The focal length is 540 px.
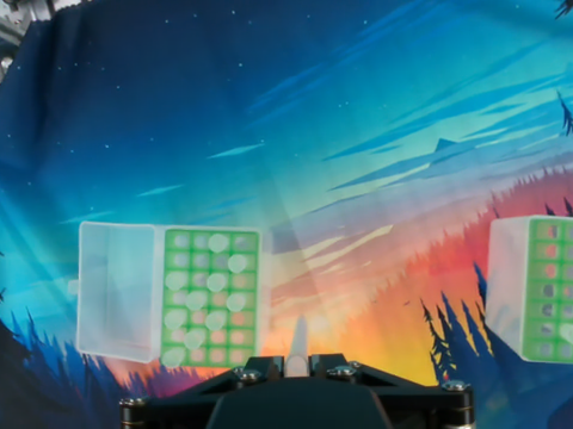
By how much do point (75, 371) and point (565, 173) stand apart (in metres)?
0.59

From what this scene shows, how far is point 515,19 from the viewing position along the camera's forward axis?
1.927 feet

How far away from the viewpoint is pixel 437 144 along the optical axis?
0.60 metres

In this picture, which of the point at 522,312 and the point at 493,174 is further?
the point at 493,174

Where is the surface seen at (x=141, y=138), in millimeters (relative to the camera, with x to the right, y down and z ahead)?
(-166, -87, 624)

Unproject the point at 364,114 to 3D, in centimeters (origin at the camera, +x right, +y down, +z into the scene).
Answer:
(8.8, -11.2, 60.3)

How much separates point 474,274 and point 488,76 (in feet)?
0.72

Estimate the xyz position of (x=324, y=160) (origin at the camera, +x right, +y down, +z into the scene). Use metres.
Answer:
(0.042, -0.061, 0.607)

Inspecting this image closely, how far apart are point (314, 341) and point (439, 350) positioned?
5.52 inches

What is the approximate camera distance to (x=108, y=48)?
0.63 metres

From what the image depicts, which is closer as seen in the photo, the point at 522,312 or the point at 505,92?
the point at 522,312

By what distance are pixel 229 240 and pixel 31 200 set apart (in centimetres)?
28.3

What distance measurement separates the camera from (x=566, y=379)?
58.5 centimetres

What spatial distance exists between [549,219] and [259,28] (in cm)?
36.8

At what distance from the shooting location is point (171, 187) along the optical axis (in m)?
0.62

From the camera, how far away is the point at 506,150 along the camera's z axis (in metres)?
0.59

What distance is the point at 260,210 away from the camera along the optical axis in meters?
0.61

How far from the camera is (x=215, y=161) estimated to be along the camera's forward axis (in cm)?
61.7

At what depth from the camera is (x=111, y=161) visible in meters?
0.63

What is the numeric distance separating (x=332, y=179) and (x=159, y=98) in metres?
0.22

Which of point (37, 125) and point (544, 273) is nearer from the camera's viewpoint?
point (544, 273)
